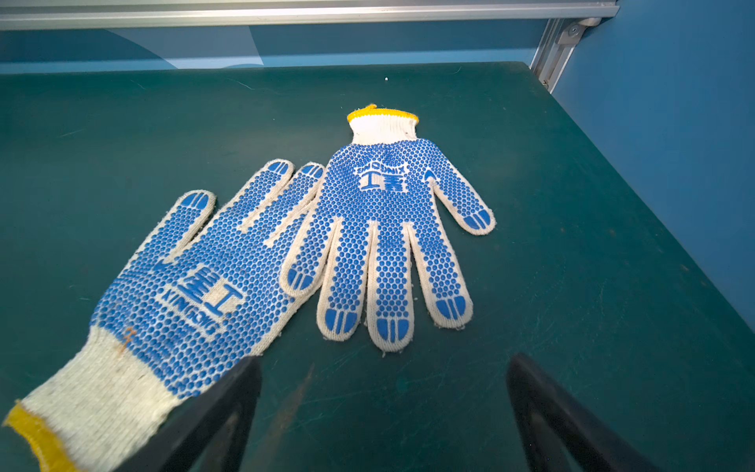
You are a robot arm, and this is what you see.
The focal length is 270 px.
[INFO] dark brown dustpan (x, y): not in the image
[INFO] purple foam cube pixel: no purple foam cube in view
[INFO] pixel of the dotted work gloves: (x=368, y=228)
